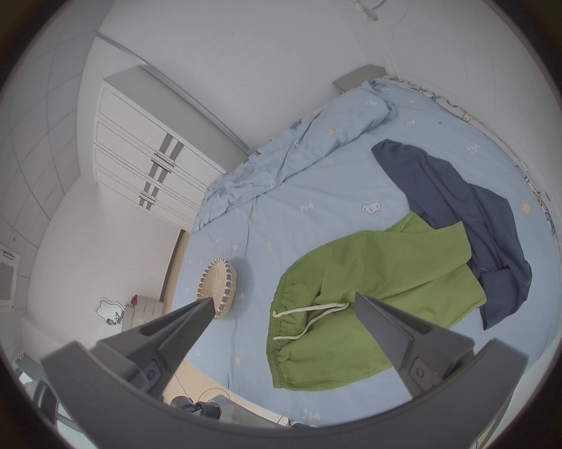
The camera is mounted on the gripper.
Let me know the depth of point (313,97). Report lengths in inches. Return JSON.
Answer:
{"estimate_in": 45.3}
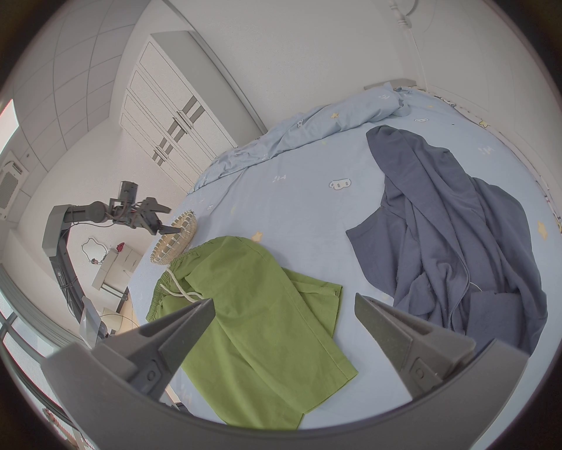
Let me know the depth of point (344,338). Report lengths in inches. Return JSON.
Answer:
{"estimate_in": 6.1}
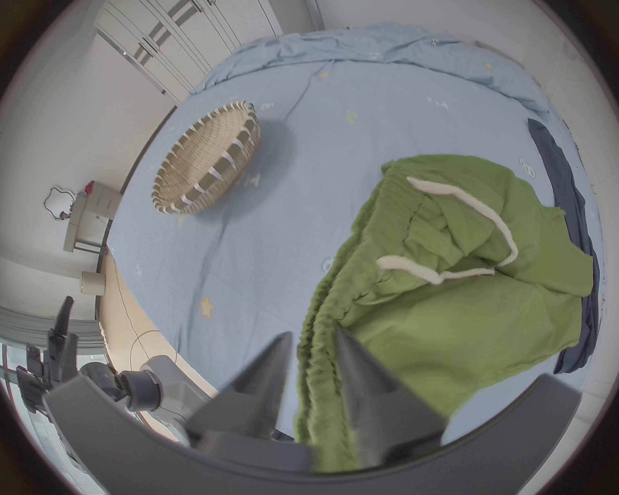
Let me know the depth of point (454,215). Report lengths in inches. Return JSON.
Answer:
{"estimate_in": 5.5}
